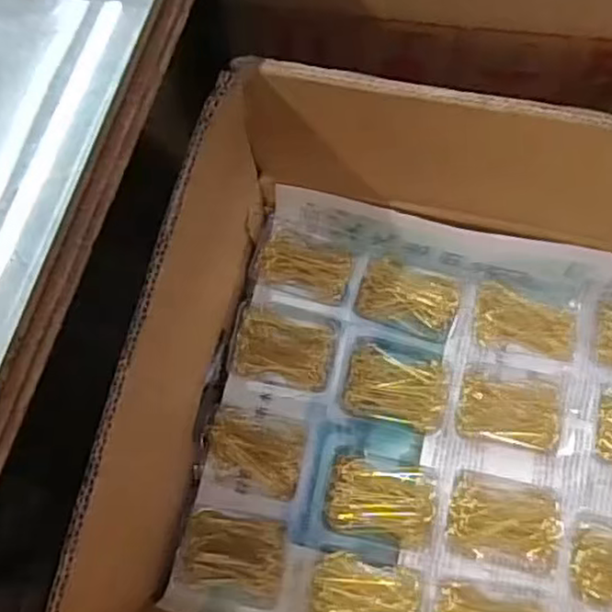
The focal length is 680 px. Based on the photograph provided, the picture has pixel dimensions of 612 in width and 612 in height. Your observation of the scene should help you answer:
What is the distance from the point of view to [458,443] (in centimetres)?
50.2

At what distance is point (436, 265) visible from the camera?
528mm

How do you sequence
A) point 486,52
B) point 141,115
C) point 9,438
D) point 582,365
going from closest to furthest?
point 9,438 → point 141,115 → point 486,52 → point 582,365

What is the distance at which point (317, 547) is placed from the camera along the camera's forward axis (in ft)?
1.609

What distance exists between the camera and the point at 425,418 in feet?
1.658

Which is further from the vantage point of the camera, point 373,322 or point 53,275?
point 373,322

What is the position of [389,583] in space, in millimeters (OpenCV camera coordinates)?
(56, 188, 468)

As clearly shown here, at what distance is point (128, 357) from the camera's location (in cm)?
32.2

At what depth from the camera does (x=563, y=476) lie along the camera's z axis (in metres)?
0.499

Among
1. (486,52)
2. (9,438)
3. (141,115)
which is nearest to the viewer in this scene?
(9,438)

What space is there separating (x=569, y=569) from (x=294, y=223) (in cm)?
31.9

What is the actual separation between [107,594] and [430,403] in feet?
0.831

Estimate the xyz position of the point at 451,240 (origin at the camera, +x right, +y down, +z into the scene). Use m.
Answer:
(0.111, -0.050, 0.516)

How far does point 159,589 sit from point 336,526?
0.131 metres

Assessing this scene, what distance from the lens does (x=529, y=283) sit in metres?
0.523

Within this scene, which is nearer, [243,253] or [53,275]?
[53,275]

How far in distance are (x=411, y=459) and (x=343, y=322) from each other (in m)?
0.113

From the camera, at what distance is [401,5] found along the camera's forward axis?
1.419 feet

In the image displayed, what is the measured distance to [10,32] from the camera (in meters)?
0.291

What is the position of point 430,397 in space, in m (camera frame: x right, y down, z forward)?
(0.092, 0.067, 0.504)

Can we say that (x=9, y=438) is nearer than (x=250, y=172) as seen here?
Yes

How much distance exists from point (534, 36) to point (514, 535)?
1.098ft

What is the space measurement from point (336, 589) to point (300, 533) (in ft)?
0.145
